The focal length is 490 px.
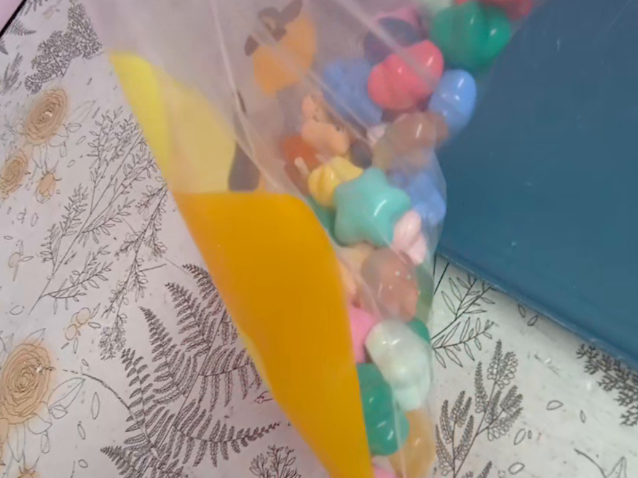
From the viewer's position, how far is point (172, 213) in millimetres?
274

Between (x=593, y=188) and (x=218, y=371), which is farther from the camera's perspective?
(x=218, y=371)

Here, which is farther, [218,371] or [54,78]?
[54,78]

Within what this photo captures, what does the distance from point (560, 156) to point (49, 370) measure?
0.27m

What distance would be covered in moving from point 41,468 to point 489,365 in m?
0.23

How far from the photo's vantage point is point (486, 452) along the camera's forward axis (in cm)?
16.0

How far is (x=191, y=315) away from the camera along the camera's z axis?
0.800 feet

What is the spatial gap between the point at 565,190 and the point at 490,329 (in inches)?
2.19

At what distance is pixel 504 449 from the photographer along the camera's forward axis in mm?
158

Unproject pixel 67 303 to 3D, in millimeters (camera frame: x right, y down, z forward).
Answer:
(-136, 35, 287)

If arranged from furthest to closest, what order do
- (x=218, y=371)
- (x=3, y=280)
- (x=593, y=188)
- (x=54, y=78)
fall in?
(x=54, y=78), (x=3, y=280), (x=218, y=371), (x=593, y=188)

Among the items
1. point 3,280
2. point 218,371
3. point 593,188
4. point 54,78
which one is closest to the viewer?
point 593,188

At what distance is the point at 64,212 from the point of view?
0.32 metres

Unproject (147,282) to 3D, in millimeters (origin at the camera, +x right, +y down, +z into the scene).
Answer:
(-87, 23, 265)

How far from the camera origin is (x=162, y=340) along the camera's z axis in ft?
0.81

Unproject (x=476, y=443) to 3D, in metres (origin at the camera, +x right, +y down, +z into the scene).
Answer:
(0.056, 0.069, 0.163)

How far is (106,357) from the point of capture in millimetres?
260

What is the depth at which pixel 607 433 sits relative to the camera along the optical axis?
145 millimetres

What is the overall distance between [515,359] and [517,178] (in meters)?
0.07

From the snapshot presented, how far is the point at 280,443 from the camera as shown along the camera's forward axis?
0.652 feet

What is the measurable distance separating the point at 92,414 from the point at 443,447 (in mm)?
177

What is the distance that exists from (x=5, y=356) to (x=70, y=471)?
86 mm
